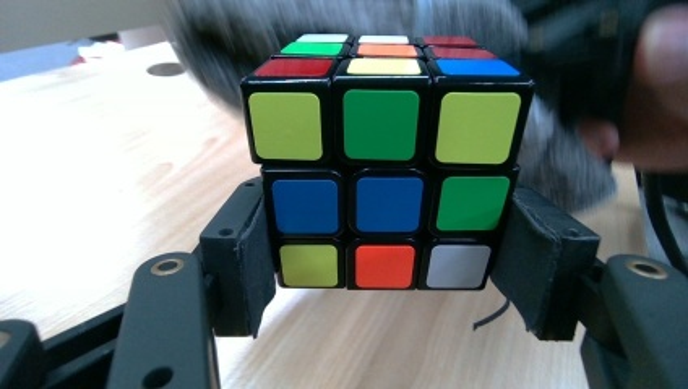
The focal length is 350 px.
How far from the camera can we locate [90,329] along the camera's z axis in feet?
0.199

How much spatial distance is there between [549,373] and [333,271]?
0.159 m

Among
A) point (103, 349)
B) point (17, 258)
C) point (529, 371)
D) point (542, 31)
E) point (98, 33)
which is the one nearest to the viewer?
point (103, 349)

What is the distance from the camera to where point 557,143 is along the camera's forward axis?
15.0cm

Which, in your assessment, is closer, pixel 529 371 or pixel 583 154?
pixel 583 154

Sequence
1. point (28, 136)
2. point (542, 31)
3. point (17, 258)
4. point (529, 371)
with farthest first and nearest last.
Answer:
point (28, 136), point (17, 258), point (529, 371), point (542, 31)

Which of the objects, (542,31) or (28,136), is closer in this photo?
(542,31)

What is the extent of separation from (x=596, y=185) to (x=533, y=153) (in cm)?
3.7

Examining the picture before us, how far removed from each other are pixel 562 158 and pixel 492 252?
0.305 ft

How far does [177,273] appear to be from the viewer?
6.6 cm

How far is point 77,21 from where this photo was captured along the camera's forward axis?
1344 mm

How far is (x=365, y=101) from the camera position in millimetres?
68

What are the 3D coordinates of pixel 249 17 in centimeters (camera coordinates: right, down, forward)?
(-3.2, -5.9, 11.7)

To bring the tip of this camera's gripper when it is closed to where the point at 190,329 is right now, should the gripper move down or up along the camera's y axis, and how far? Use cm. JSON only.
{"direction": "down", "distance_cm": 1.8}

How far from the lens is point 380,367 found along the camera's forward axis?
0.573ft

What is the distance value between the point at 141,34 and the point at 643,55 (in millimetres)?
2140

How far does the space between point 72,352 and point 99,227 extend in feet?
0.659

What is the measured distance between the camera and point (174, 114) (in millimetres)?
348

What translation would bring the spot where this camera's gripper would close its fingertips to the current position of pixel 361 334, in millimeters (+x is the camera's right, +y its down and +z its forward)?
(-1, 73, 76)

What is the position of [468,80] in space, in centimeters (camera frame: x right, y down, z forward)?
(2.3, -2.1, 6.5)

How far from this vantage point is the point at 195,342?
50 mm

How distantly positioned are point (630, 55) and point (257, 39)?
5.01 inches

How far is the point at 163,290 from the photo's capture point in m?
0.061

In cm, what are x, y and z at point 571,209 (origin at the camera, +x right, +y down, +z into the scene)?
(10.6, 0.7, 16.2)

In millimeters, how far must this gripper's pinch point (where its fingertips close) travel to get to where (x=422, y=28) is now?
67

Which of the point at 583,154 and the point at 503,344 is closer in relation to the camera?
the point at 583,154

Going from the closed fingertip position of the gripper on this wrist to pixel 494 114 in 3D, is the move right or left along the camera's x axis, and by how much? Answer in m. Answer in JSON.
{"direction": "right", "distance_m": 0.019}
